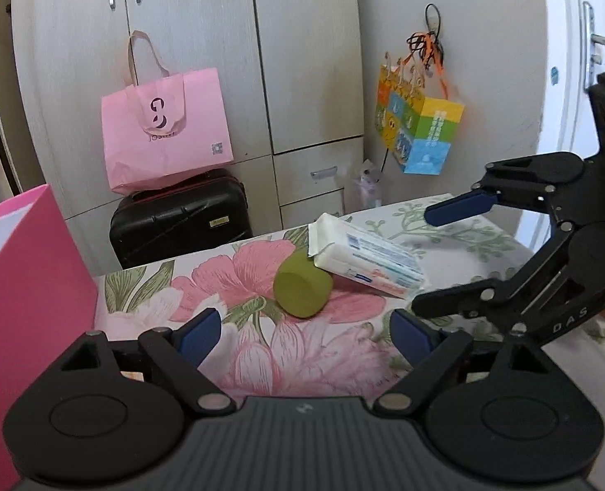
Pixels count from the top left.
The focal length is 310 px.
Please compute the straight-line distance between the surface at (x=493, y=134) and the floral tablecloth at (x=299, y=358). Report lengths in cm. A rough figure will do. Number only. 61
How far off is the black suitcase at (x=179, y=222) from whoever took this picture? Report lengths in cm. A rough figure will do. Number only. 67
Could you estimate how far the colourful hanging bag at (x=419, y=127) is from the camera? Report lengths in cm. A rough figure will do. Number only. 60
